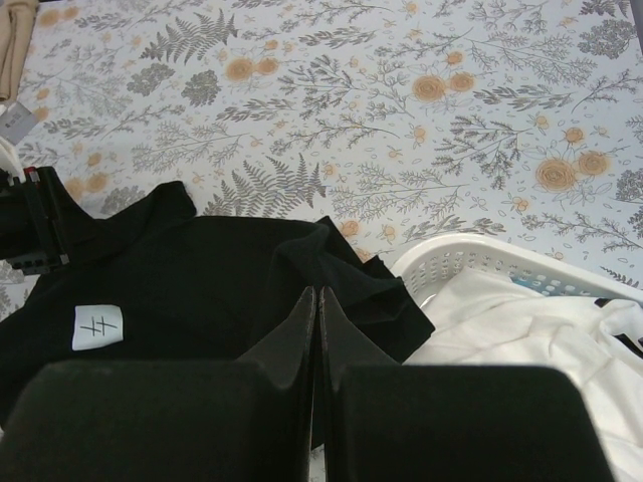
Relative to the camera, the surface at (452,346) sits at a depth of 34.4 centimetres.
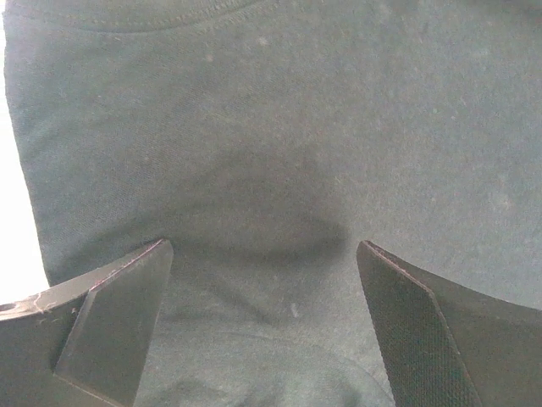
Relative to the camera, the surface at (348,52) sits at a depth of 13.5 centimetres.
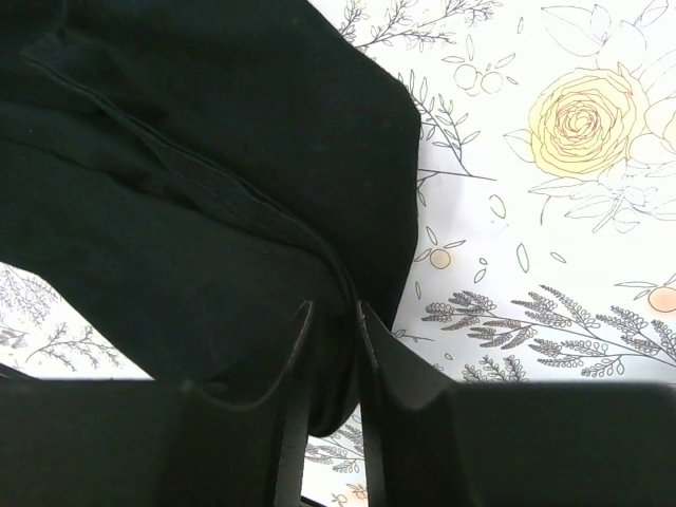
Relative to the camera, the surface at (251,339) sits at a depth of 21.6 centimetres.
